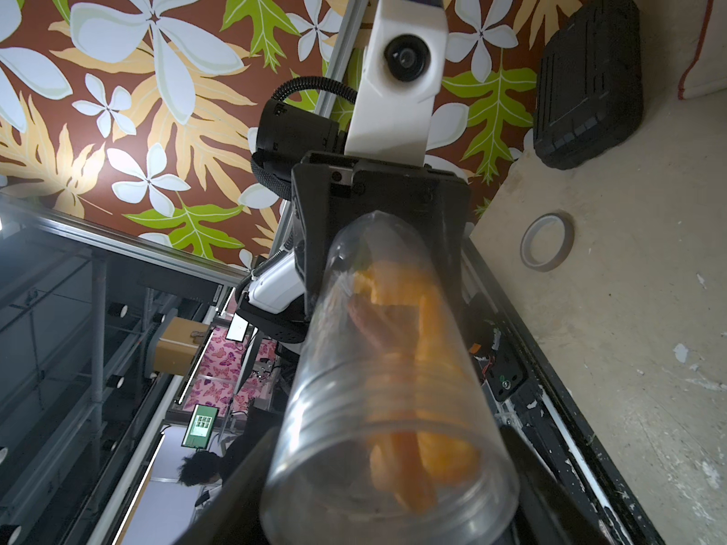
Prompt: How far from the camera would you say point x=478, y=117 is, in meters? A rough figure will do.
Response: Estimated at 0.63 m.

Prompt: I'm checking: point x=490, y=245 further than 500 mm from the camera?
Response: yes

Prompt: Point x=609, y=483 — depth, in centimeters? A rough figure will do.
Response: Around 32 cm.

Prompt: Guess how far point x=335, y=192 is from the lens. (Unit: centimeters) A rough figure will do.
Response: About 18 cm from the camera.

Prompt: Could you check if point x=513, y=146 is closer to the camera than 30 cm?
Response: no

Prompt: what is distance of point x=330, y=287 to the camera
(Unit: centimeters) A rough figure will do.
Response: Close to 12 cm.

